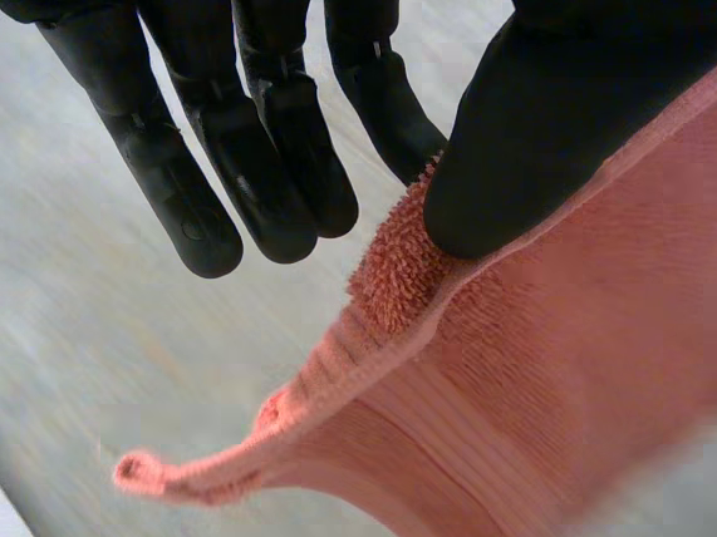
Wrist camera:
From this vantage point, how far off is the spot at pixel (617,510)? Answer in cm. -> The depth is 48.2 cm.
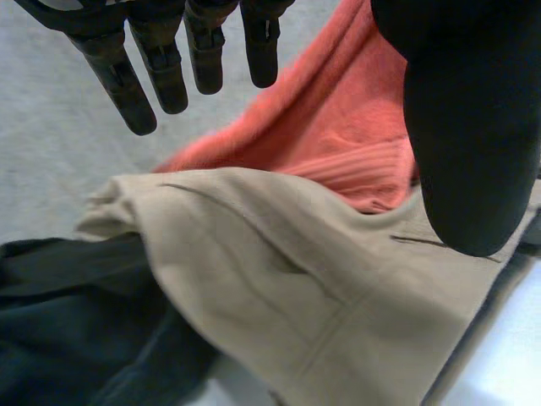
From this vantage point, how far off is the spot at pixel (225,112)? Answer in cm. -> The depth is 74.0 cm.
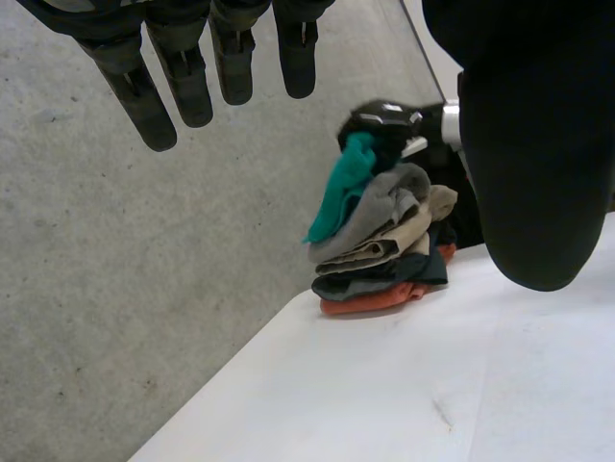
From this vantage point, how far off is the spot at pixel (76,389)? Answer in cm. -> The depth is 58.2 cm.
